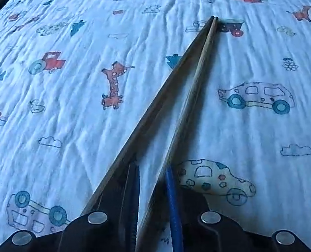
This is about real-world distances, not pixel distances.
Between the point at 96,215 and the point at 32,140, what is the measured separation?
4.71 inches

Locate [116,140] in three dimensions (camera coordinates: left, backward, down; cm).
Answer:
(2.5, -16.0, 0.9)

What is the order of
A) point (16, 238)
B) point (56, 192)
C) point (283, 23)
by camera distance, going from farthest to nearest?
point (283, 23) > point (56, 192) > point (16, 238)

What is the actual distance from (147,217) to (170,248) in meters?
0.022

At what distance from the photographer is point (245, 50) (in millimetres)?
190

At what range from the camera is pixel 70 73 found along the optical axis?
211 mm

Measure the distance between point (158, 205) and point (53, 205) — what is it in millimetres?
66

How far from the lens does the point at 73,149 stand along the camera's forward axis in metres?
0.162

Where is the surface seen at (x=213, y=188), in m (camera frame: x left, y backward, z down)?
(-0.032, -0.129, 0.034)

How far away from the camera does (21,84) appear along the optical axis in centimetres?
21.8

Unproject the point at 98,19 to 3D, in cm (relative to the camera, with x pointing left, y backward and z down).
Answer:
(6.7, -26.3, -12.4)

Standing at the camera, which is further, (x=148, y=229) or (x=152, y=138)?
(x=152, y=138)

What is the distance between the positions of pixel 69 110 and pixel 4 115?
73 mm

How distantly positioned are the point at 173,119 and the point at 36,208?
10.8 centimetres

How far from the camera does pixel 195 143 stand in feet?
0.486

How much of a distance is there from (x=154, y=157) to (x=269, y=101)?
0.087 metres

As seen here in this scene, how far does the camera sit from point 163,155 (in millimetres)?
148

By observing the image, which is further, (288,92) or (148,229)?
(288,92)

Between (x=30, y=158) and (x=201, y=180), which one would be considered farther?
(x=30, y=158)

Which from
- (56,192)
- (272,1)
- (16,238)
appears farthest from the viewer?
(272,1)

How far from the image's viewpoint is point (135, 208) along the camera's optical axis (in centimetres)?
9.1

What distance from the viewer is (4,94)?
214mm

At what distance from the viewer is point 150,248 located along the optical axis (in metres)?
0.116
